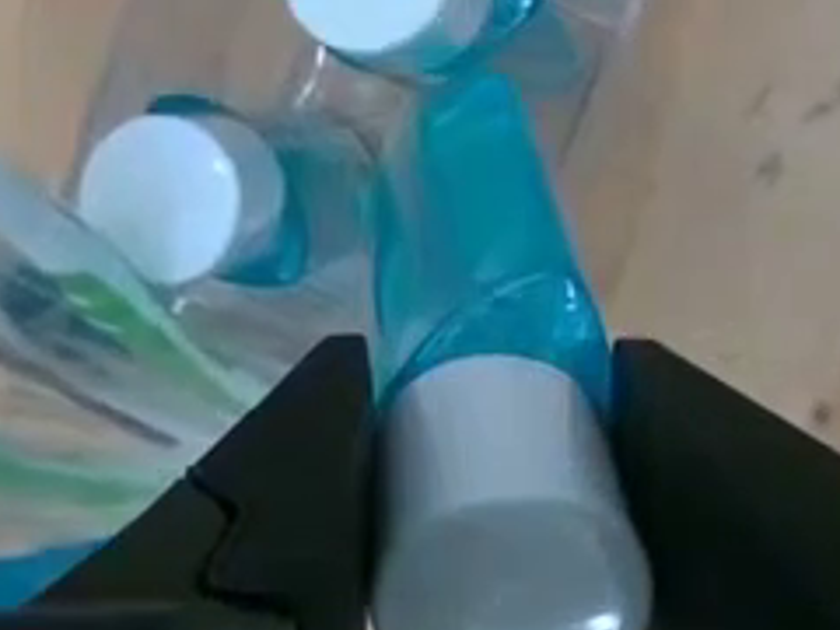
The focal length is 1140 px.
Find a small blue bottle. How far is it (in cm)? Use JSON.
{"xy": [509, 586], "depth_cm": 8.2}
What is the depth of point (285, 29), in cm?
24.1
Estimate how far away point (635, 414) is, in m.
0.092
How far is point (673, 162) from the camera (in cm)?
22.6
